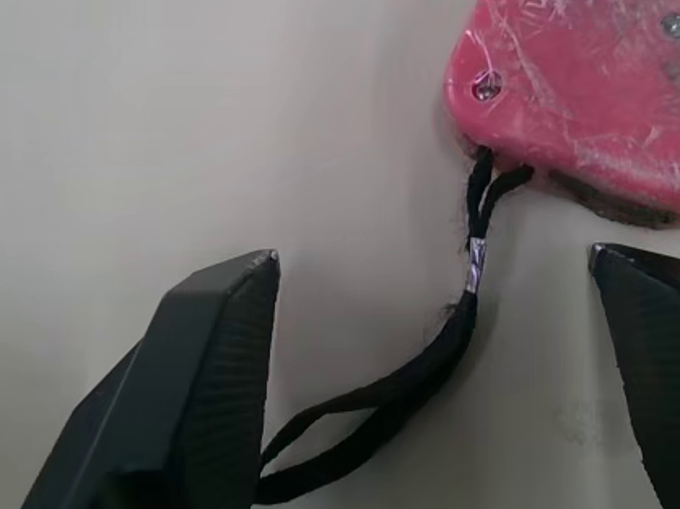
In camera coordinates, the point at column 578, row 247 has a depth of 10.2 centimetres.
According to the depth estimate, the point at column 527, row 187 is 10.6 centimetres from the camera.
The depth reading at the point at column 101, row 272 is 11.1 centimetres.
